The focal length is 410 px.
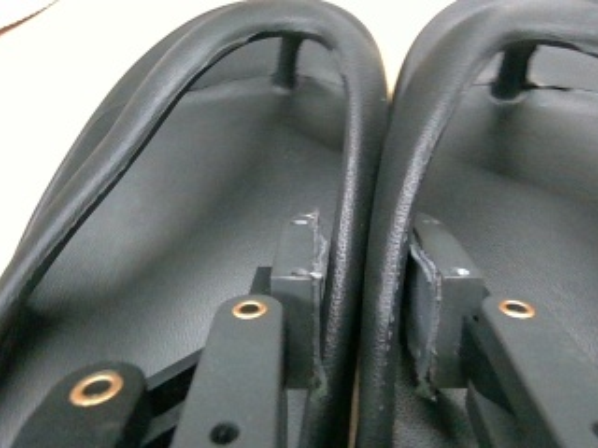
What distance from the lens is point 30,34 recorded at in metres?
0.318

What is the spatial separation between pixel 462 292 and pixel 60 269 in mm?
156

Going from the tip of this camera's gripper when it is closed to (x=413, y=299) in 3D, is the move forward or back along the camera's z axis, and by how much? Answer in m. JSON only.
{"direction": "back", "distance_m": 0.029}

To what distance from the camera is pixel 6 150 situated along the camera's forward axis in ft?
0.806

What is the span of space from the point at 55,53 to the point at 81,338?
23.7cm

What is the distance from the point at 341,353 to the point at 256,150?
0.392 ft

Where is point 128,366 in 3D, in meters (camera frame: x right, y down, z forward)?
(-0.026, 0.022, 0.063)

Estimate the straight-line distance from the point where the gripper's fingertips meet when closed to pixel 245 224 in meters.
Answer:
0.066

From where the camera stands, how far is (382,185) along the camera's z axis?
9.0cm

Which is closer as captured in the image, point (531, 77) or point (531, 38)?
point (531, 38)

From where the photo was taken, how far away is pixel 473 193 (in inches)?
5.73

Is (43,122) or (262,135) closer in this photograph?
(262,135)

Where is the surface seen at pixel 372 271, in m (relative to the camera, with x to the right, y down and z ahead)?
(0.016, 0.010, 0.085)

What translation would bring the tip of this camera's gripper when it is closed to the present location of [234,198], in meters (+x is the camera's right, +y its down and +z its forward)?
(-0.043, -0.017, 0.061)

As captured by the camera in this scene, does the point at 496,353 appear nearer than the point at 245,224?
Yes

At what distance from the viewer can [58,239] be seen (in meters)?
0.126

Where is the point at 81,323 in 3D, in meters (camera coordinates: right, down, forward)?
(-0.077, 0.035, 0.148)

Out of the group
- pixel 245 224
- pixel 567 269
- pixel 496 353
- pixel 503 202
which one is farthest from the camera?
pixel 245 224

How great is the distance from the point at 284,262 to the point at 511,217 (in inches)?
3.63

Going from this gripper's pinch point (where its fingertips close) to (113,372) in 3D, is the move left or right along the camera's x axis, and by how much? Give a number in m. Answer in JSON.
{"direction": "left", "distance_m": 0.044}

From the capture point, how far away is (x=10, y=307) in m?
0.124

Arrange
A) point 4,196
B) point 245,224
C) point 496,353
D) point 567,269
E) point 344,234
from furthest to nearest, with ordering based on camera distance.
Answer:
point 4,196 → point 245,224 → point 567,269 → point 344,234 → point 496,353

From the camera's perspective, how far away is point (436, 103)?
86 millimetres

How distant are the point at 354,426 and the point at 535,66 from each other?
173mm

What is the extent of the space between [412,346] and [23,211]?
209 millimetres

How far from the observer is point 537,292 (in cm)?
10.8

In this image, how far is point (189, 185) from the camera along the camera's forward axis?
180 mm
